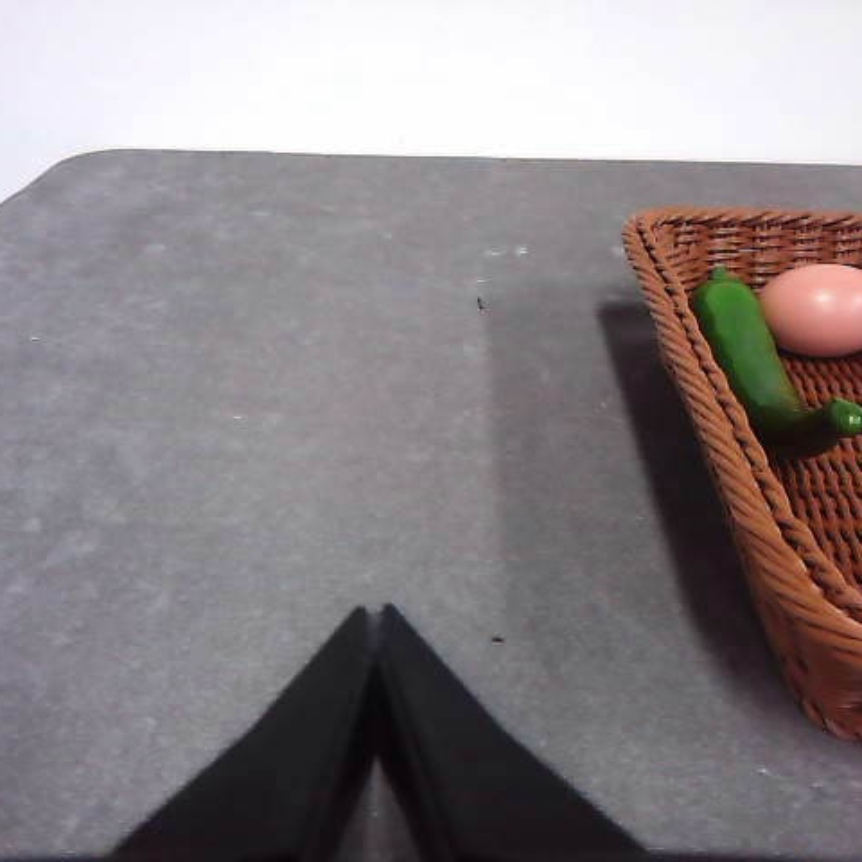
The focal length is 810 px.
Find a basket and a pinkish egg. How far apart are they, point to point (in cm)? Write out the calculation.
Basket: pixel (731, 487), depth: about 23.6 cm
Pinkish egg: pixel (828, 306), depth: about 36.8 cm
Difference across the image: about 12.4 cm
Depth difference = 36.8 - 23.6 = 13.2 cm
Total distance = sqrt(difference across the image^2 + depth difference^2) = sqrt(12.4^2 + 13.2^2) = 18.1 cm
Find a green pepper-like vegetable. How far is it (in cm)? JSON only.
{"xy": [758, 360], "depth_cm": 34.2}
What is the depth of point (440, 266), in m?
0.514
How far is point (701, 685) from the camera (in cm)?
25.3
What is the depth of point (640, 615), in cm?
27.6
